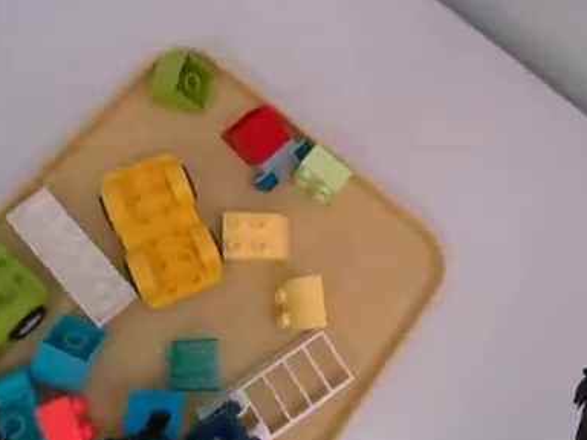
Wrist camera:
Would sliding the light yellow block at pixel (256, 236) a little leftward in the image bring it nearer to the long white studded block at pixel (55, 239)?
yes
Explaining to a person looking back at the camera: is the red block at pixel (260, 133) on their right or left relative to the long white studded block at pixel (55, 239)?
left
